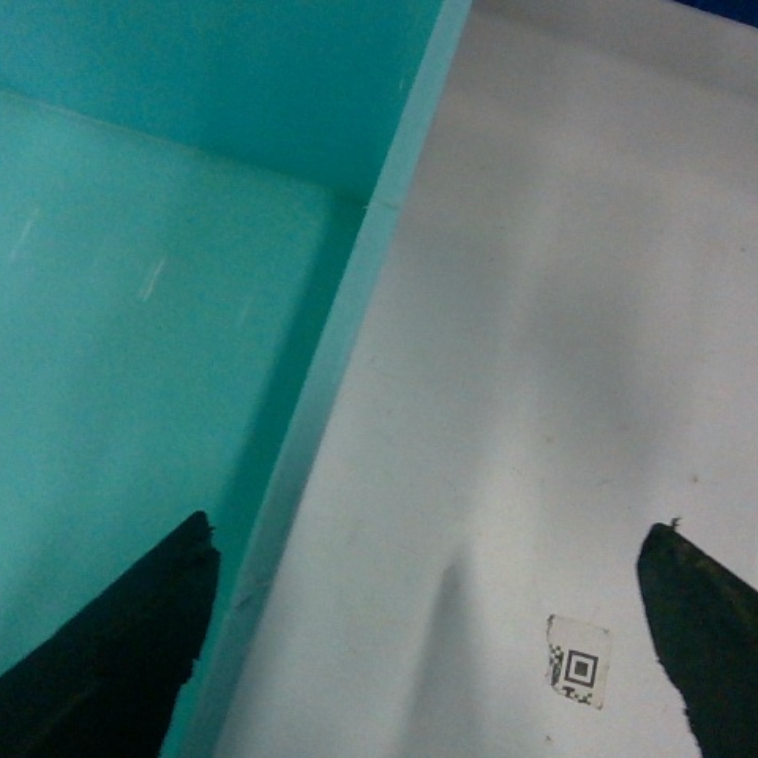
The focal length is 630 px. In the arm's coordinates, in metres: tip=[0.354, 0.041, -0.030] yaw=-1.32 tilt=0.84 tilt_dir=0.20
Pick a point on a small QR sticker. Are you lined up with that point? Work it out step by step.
Small QR sticker: pixel (578, 657)
Going straight down, the gripper lands at: (388, 558)
Offset right in the picture ≈ 0.050 m
Offset up in the picture ≈ -0.024 m
Picture right, in the arm's axes = (cos(yaw), sin(yaw)) = (cos(-1.32), sin(-1.32)) = (0.248, -0.969)
Picture up, in the arm's axes = (-sin(yaw), cos(yaw)) = (0.969, 0.248)
Move = offset right · picture right + offset up · picture up = 0.050 · (0.248, -0.969) + (-0.024) · (0.969, 0.248) = (-0.011, -0.054) m
New position = tip + move = (0.354, 0.041) + (-0.011, -0.054) = (0.343, -0.013) m
Distance to move = √((-0.011)² + (-0.054)²) = 0.055 m
Lined up (within 0.02 m)? 0.055 ≥ 0.02, so no
